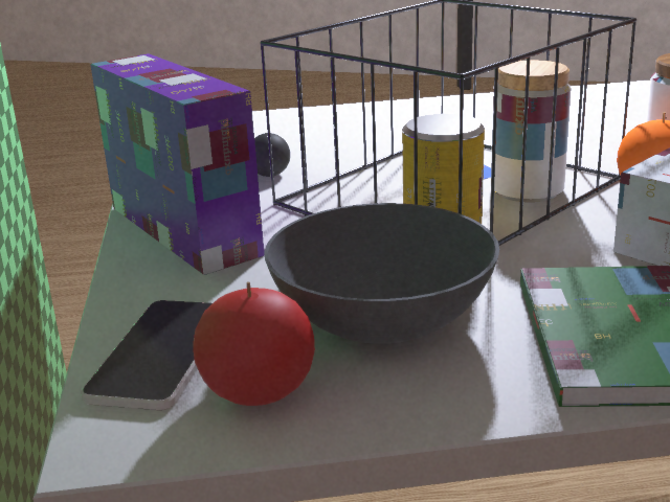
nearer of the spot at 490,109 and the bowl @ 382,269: The bowl @ 382,269
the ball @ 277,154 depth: 98.9 cm
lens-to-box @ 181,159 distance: 75.8 cm
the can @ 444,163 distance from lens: 77.7 cm
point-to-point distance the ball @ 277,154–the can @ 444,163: 26.7 cm
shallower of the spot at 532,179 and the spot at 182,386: The spot at 182,386
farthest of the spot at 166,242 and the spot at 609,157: The spot at 609,157
